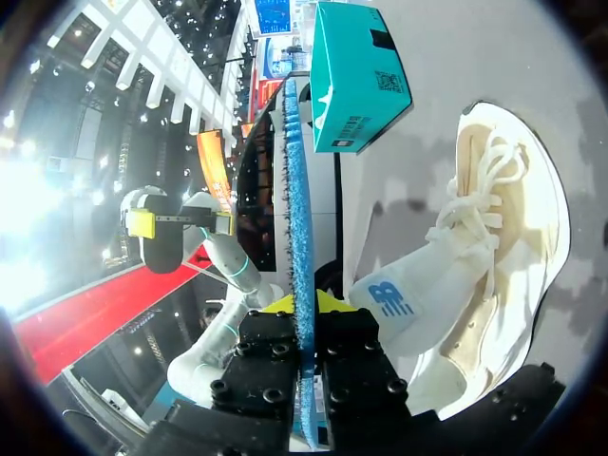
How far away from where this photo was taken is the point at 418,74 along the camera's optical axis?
0.224 m

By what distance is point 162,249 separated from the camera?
0.722ft

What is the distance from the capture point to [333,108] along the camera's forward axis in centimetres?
31.5

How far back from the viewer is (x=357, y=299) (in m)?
0.104

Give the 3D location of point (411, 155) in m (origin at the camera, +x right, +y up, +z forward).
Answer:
(0.177, 0.109, 0.302)

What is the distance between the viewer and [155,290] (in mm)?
3941

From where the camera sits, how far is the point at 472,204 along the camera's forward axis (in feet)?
0.320

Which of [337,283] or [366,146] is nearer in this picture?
[366,146]

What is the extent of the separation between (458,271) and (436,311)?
0.086 ft

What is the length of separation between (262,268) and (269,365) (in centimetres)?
275.1

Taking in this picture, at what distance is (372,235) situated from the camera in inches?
20.96

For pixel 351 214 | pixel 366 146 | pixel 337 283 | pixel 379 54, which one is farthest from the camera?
pixel 337 283

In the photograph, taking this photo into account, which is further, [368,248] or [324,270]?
[324,270]

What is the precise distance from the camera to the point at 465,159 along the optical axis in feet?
0.382

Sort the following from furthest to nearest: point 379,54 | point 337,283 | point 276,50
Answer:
point 276,50, point 337,283, point 379,54

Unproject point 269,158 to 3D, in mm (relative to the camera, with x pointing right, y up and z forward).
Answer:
(-527, 814, 2593)

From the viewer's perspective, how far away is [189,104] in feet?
15.990

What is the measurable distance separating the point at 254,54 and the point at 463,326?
8860 millimetres

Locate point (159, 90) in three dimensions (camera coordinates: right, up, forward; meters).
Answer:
(-4.102, 3.517, 3.524)

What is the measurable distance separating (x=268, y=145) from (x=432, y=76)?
2.602 metres

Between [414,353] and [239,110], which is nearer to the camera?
[414,353]

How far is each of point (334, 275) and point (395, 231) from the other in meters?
2.313

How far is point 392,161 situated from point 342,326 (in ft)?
1.259
